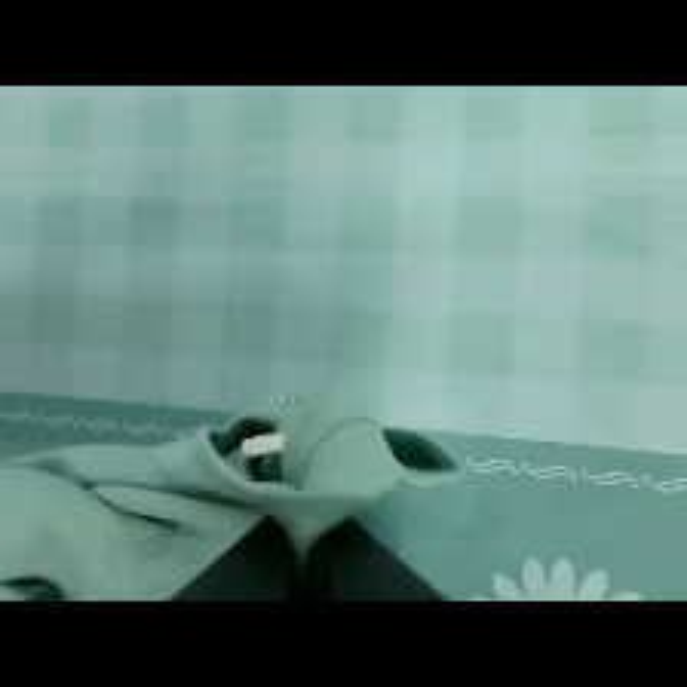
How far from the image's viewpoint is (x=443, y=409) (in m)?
0.474

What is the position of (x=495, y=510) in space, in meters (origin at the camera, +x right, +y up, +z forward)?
(0.129, -0.084, 0.459)

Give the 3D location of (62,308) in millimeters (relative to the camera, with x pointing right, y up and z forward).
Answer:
(-184, 58, 551)

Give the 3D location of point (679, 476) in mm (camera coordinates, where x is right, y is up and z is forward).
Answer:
(235, -58, 436)

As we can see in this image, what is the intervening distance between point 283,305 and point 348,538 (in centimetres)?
35.7

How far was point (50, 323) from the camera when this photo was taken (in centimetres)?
55.3

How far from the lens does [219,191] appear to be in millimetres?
530

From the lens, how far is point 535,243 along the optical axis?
0.473 m

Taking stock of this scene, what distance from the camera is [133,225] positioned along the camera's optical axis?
54.4 centimetres

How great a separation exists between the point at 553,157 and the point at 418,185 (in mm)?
91

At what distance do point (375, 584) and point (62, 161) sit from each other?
0.518 m

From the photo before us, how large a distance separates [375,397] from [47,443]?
25.6 centimetres

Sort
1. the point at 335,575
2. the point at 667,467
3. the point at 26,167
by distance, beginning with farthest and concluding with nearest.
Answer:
the point at 26,167 > the point at 667,467 > the point at 335,575

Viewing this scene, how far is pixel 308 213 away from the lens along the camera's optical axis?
512mm

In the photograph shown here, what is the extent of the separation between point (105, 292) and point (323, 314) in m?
0.173

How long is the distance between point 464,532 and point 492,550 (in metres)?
0.021

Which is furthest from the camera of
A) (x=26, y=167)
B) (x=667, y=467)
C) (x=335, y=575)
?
(x=26, y=167)

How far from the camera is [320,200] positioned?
1.676 ft

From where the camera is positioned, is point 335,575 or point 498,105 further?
point 498,105

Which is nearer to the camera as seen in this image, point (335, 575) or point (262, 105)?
point (335, 575)

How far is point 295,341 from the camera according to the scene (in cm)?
50.3

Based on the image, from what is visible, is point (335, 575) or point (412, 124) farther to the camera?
point (412, 124)

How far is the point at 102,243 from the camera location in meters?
0.548
